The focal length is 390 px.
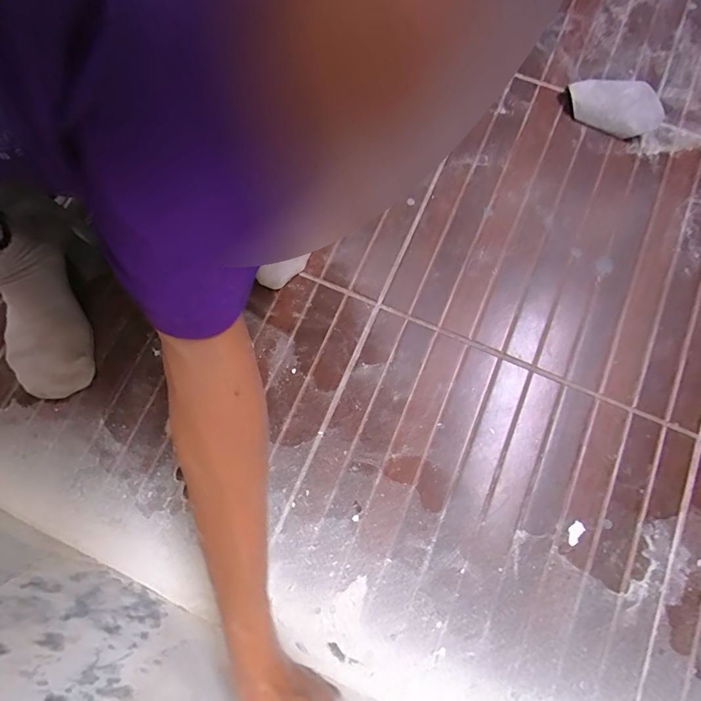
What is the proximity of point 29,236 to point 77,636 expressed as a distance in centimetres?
40.1

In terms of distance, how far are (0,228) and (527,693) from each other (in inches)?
28.36

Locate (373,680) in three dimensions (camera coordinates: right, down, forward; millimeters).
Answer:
(24, 335, 399)

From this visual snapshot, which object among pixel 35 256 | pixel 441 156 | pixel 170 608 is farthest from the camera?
pixel 441 156

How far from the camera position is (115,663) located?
308mm

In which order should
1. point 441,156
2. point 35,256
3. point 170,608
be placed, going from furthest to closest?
point 441,156 → point 35,256 → point 170,608

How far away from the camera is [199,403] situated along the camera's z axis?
27.0 centimetres

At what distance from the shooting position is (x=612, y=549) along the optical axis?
0.423 metres

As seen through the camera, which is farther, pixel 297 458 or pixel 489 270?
pixel 489 270

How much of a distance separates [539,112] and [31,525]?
2.668 feet

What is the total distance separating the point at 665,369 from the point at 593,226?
203 millimetres

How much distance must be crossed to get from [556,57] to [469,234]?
12.33 inches

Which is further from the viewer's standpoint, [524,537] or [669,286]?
[669,286]

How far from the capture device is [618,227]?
516 millimetres

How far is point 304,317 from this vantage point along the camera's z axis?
19.37 inches

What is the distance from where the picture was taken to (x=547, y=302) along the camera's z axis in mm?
502

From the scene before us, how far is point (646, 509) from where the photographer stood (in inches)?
17.05

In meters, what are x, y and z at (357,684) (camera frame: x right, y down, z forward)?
(0.007, 0.338, 0.398)

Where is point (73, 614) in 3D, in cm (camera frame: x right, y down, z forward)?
(-23.7, 22.6, 33.7)

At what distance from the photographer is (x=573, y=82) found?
55.7 cm

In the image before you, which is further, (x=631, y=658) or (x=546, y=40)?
(x=546, y=40)

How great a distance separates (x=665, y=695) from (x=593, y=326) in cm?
38.5

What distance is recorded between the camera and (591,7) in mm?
605
